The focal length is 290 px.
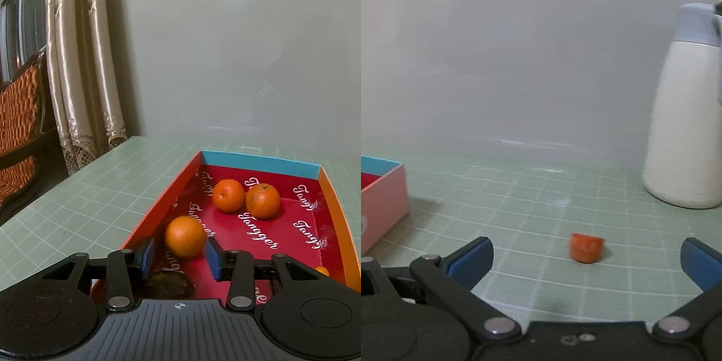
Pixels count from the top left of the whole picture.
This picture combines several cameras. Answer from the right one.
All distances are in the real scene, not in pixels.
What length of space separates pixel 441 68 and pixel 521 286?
0.45 meters

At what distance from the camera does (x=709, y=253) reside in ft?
0.32

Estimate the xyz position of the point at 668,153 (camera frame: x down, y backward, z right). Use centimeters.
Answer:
(-3.3, -34.1, 15.6)

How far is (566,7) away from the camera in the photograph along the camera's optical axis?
0.42 m

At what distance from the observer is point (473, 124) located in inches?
20.99

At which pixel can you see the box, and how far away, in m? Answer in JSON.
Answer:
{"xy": [363, 215], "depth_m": 0.230}

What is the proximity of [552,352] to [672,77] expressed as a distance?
0.35m

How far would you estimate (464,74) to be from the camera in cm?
50.5

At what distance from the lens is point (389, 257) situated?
239mm

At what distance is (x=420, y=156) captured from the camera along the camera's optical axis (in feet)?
1.58

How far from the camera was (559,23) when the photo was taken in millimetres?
434

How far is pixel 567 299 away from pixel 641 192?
232 millimetres

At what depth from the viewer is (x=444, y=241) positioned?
0.27 m

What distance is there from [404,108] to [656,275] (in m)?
0.56

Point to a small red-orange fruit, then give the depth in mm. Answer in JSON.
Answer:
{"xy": [586, 247], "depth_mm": 243}

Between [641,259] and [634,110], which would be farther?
[634,110]

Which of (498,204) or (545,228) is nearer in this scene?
(545,228)

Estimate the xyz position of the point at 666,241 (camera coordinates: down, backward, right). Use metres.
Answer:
(0.065, -0.282, 0.127)

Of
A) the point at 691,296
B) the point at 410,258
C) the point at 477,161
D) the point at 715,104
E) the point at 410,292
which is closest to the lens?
the point at 410,292
